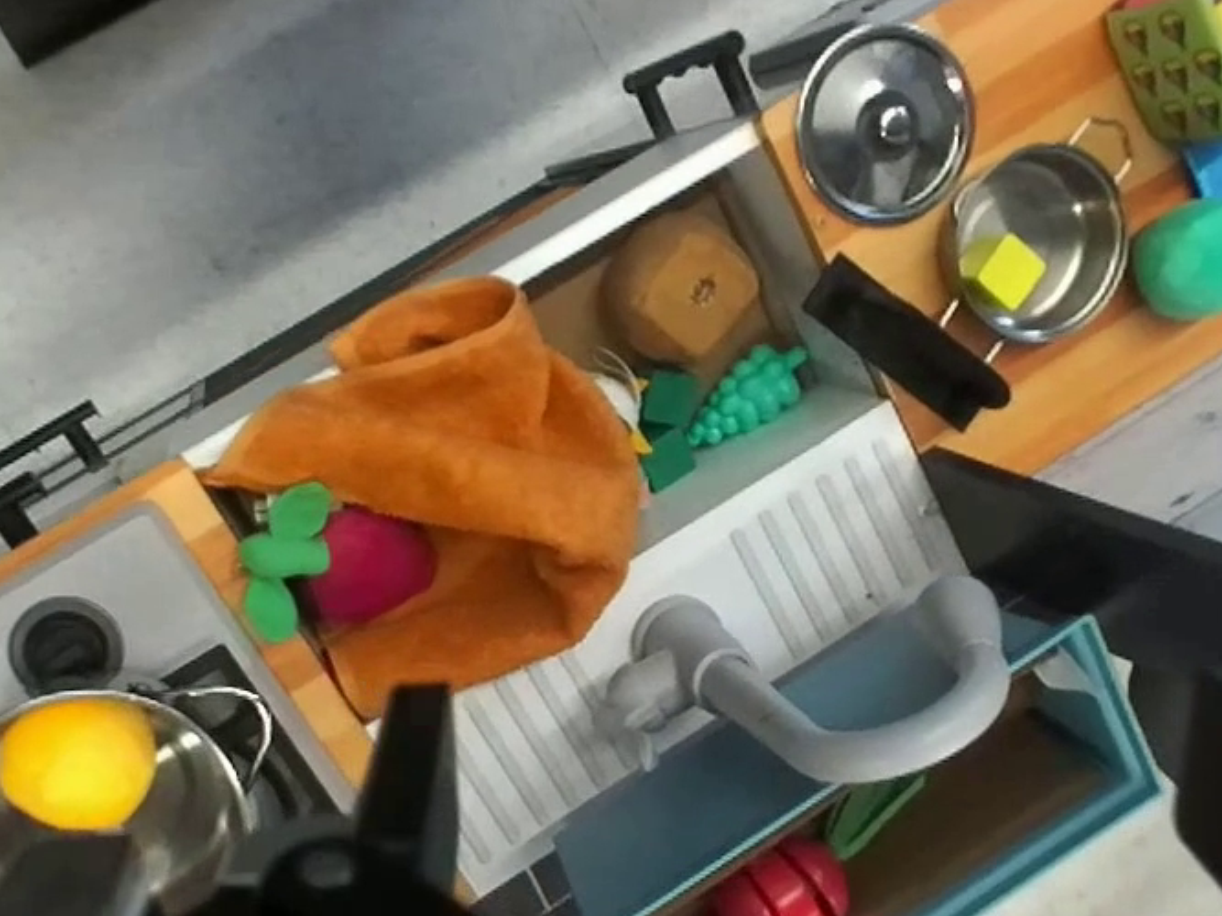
Scanning the image column by column from right to left, which do you reach first, the brown block @ x=680, y=284 or the yellow plush toy @ x=77, y=764? The brown block
Would the left-right distance between the magenta toy @ x=369, y=567 and the brown block @ x=680, y=284 start shrinking if the magenta toy @ x=369, y=567 rolled toward the right of the picture? Yes
To retreat from the small pan @ x=1041, y=237, should a gripper at the image's centre head right or left in the picture? Left
Sorting detections by x descending, would the whitish sink @ x=836, y=374 come after or before an object sitting exactly at the image centre? Before
